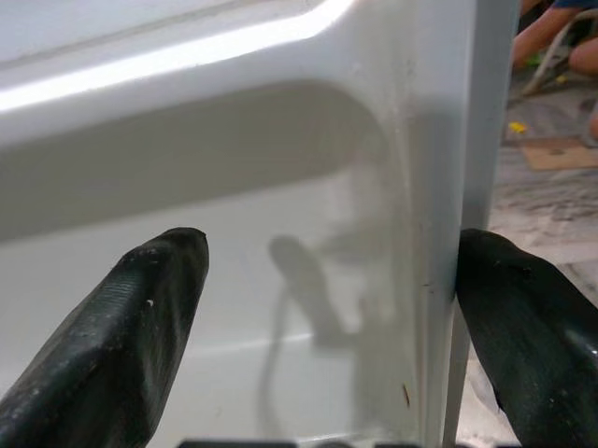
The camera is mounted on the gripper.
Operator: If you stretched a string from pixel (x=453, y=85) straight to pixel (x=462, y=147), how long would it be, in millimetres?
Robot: 13 millimetres
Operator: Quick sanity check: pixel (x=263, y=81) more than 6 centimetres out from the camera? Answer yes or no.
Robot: yes
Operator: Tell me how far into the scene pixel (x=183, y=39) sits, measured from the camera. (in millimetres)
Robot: 73 millimetres
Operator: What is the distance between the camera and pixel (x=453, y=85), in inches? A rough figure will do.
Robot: 3 inches
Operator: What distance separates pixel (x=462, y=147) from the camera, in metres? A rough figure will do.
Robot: 0.07 metres
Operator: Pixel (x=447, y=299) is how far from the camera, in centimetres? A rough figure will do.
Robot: 9 centimetres
